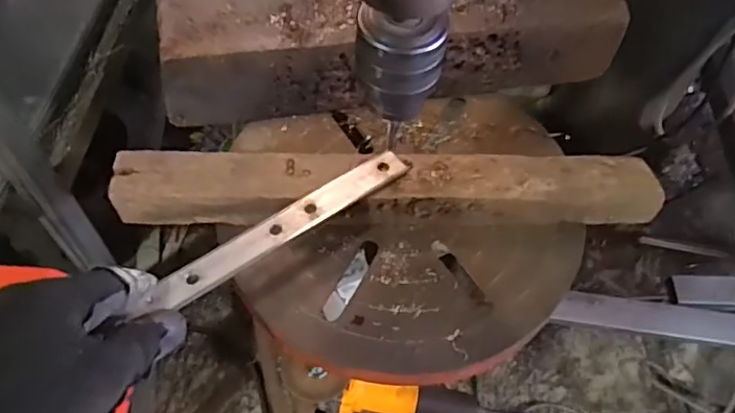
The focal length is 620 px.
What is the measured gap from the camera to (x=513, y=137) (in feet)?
1.914

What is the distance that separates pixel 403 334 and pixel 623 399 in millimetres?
757

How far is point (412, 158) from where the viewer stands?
1.660 feet

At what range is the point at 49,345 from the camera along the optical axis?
35.5 cm

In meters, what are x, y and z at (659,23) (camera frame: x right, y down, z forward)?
(0.513, -0.321, 1.092)

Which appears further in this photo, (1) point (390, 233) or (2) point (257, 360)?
(2) point (257, 360)

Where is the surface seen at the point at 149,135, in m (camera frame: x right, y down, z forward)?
(-0.406, -0.133, 1.174)

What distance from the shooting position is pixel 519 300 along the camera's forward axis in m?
0.488

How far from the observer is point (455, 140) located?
57.5cm

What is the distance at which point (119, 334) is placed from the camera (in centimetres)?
37.7

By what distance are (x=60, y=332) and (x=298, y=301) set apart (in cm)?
16.8

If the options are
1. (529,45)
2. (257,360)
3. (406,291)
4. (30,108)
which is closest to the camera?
(406,291)

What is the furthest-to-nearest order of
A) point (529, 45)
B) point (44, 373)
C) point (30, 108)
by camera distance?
point (30, 108), point (529, 45), point (44, 373)

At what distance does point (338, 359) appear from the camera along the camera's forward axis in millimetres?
462

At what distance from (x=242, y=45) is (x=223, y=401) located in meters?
0.711

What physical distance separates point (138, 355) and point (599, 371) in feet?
2.985

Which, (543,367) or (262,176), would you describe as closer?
(262,176)

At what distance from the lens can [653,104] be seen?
120.4cm

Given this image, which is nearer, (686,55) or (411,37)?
(411,37)

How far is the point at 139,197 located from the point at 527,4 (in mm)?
371

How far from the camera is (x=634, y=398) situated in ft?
3.441

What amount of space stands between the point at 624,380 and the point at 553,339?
137mm

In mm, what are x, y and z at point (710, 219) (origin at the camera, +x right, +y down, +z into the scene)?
(761, 29, 1355)
